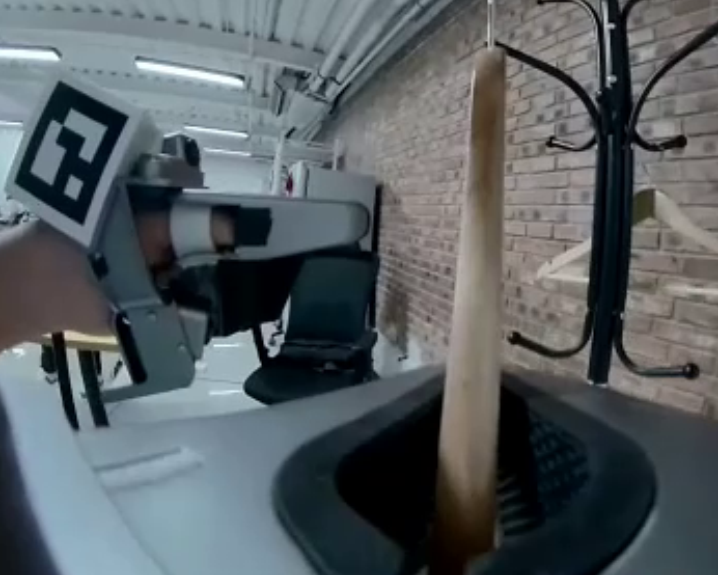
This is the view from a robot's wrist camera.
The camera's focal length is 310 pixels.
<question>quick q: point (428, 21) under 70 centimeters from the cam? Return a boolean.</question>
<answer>False</answer>
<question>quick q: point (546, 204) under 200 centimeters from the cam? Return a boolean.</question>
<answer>True</answer>
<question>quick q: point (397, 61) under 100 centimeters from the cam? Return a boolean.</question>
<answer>False</answer>
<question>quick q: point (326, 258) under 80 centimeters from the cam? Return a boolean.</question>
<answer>False</answer>
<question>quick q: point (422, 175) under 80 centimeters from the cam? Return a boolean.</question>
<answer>False</answer>
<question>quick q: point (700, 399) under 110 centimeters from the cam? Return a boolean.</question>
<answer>True</answer>
